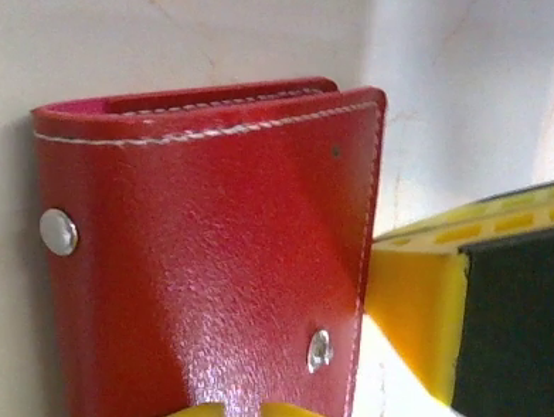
In terms of distance from the camera, does the spot at pixel (516,182) exceed the spot at pixel (169,261)? (yes/no) -> Yes.
In terms of distance from the camera, does the spot at pixel (72,392) exceed the spot at pixel (505,386)? (yes/no) -> No.
In terms of distance from the camera, does the spot at pixel (534,39) exceed the spot at pixel (254,325)? (yes/no) -> Yes.
How far away from the viewer does the spot at pixel (269,273) sit? Tell me briefly. -> 10.0 cm.
What is the Euclidean distance between the spot at pixel (72,392) and the spot at pixel (516,182)? Tell me briefly. -> Around 20.7 cm, point to point.
Tell me how far it is between the spot at pixel (534,39) and the spot at pixel (169,261). Answer in a sentence. -> I'd say 18.8 cm.
What is the Euclidean distance between the spot at pixel (505,386) and the spot at pixel (269,273)? Tell me briefly. -> About 5.5 cm apart.
